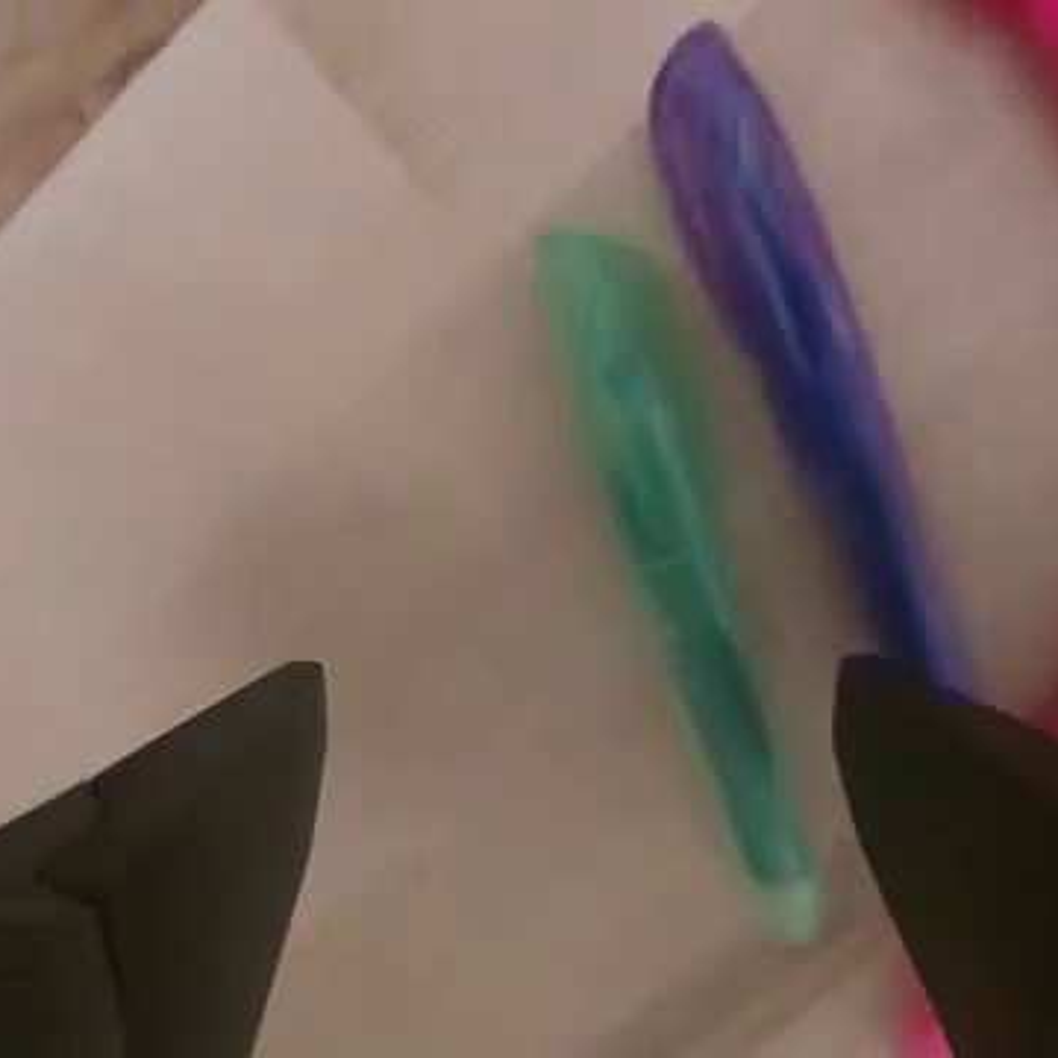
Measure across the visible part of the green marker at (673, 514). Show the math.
Real size ≈ 9.2 cm
Edge pixels: (588, 237), (804, 939)
Size in the image = √((804 − 588)² + (939 − 237)²) = 734 px
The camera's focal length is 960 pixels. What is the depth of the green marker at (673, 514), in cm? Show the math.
Distance from the camera = focal length × real size / size in the image = 960 × 9.2 / 734 = 12.0 cm
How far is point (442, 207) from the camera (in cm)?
11.3
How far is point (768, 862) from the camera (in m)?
0.120
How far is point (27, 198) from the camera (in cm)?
11.8
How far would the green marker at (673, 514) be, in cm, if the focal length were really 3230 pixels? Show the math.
Distance from the camera = focal length × real size / size in the image = 3230 × 9.2 / 734 = 40.5 cm
